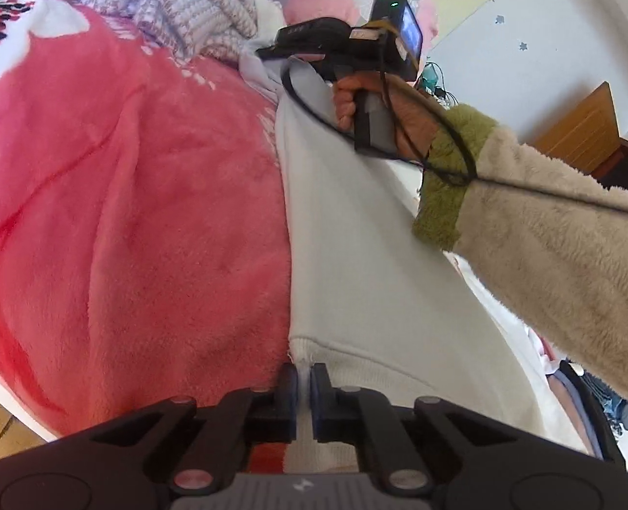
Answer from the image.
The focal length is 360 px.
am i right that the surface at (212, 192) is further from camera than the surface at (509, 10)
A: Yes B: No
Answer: B: No
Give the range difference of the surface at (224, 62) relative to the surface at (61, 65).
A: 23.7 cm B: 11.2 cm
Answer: A: 23.7 cm
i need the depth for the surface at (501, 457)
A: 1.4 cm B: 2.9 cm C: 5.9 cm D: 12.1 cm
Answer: C: 5.9 cm
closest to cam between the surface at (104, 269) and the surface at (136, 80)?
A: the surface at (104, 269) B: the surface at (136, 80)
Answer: A: the surface at (104, 269)
